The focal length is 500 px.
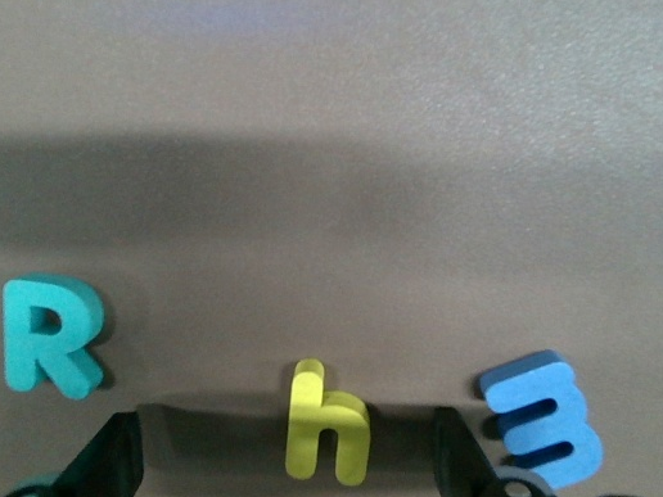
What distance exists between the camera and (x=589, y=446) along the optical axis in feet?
0.45

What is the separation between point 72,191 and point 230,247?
0.154 feet

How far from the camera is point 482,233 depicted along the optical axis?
133 millimetres

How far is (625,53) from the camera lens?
12.1 cm

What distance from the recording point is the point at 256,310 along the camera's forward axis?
0.463ft

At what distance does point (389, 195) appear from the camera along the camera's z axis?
0.13m

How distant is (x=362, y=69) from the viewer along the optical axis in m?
0.12

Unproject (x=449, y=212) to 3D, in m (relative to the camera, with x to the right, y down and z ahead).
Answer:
(0.031, -0.010, 0.132)

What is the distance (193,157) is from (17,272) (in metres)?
0.06

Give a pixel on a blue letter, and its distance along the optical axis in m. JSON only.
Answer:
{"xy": [544, 421], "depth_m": 0.136}

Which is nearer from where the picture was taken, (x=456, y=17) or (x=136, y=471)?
(x=456, y=17)

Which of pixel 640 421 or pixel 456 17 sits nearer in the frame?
pixel 456 17

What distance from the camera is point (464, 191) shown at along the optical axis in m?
0.13

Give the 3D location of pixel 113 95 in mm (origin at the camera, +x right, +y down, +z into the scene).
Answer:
(-58, -41, 130)

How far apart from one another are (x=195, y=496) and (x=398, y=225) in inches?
4.18

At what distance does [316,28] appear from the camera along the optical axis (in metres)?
0.12

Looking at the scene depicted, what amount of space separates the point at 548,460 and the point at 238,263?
0.10m
